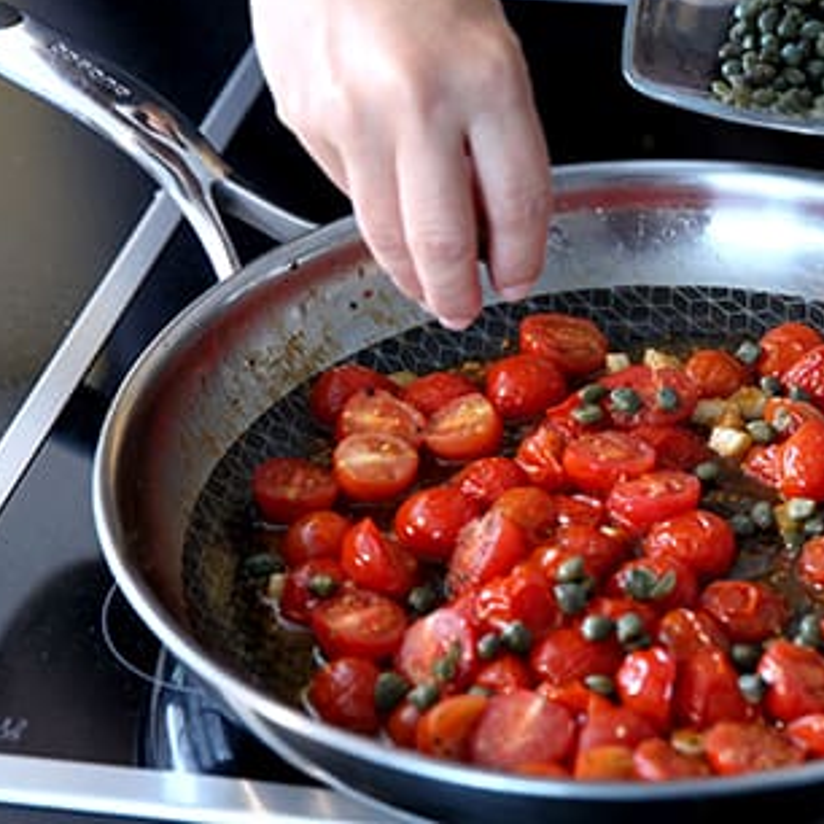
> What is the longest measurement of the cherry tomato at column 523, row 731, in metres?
About 0.024 m.
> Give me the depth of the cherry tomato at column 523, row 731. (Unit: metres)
Estimated at 0.724 m.
